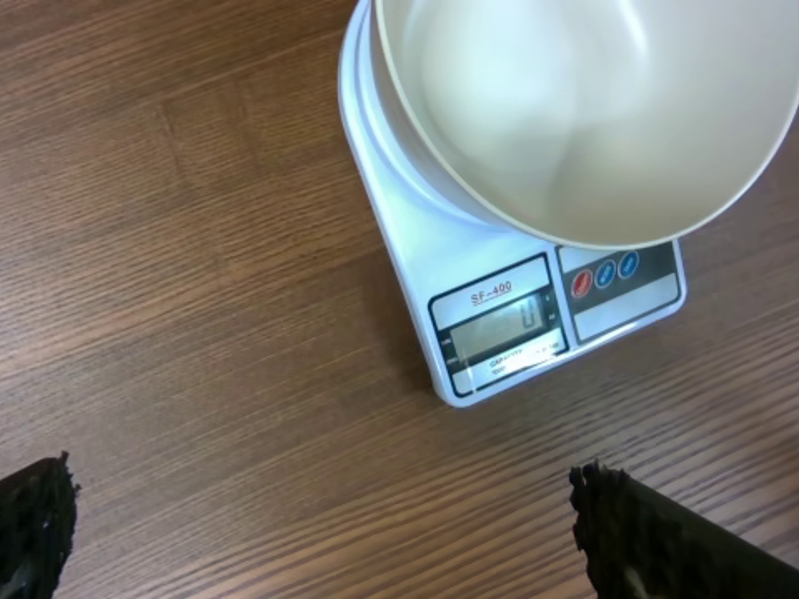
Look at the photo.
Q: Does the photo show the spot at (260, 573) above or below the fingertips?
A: In the photo, the spot at (260, 573) is below the fingertips.
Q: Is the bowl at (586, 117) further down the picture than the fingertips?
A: No.
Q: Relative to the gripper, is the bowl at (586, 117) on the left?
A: No.
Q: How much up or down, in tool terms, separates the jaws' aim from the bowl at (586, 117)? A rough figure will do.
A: Approximately 4 centimeters up.
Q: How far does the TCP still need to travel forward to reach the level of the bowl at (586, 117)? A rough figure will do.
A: 19 centimeters ahead.
